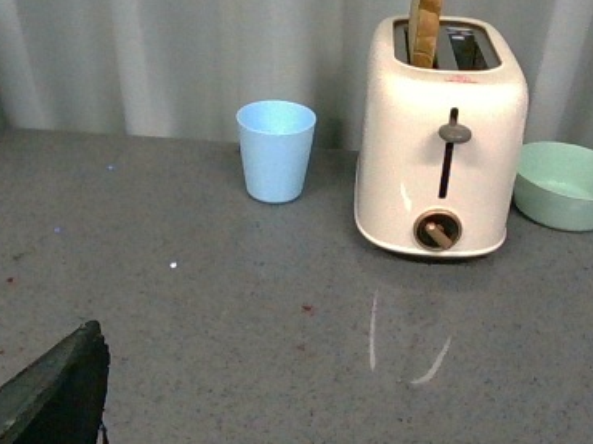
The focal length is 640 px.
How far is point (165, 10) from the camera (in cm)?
69.3
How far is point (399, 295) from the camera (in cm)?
53.0
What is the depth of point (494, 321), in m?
0.506
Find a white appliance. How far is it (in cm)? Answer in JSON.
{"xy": [444, 125], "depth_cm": 47.6}
